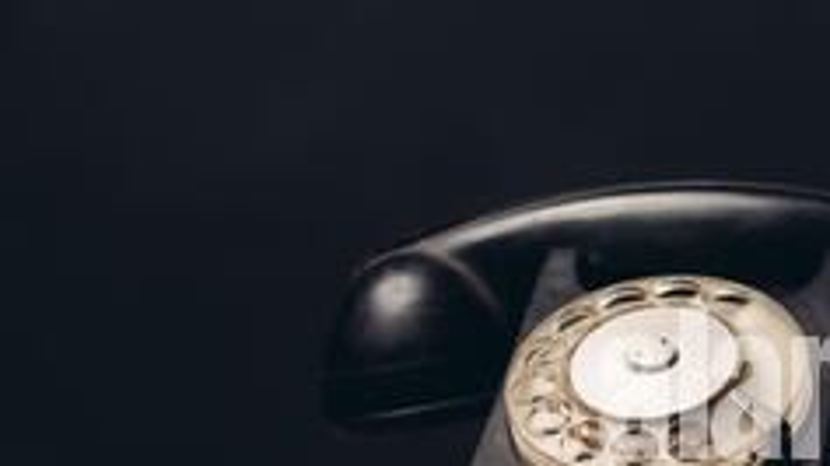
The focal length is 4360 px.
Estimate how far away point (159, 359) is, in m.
1.523
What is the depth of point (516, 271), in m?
1.220
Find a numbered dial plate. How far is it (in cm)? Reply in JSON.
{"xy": [656, 390], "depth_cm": 118.1}
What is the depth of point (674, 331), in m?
1.197
